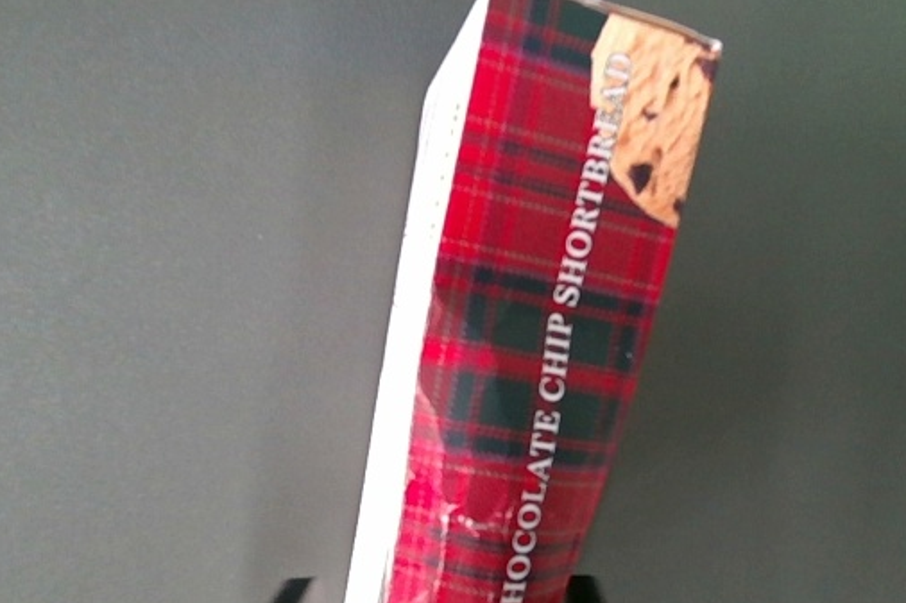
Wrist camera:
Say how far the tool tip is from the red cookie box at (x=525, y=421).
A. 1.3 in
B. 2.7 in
B
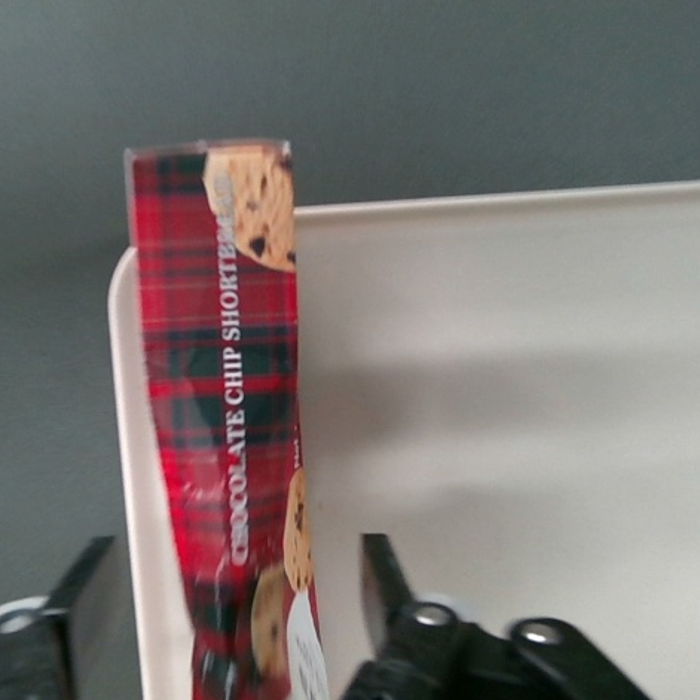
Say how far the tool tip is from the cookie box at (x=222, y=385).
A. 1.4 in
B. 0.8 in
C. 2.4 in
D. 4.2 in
C
